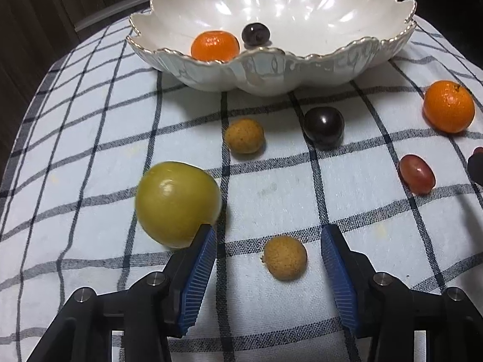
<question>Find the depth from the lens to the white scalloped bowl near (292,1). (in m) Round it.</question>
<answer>I'd say 0.30 metres.</answer>
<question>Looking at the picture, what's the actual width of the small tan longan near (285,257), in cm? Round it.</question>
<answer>I'd put it at 2 centimetres.</answer>
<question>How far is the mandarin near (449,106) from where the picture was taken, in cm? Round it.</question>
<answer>Around 16 centimetres.</answer>
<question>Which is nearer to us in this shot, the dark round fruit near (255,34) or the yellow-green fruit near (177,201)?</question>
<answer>The yellow-green fruit.</answer>
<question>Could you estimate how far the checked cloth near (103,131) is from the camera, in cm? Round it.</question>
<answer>Somewhere near 20 centimetres.</answer>
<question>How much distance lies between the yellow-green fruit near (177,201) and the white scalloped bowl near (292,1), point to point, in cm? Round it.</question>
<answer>~31 centimetres</answer>
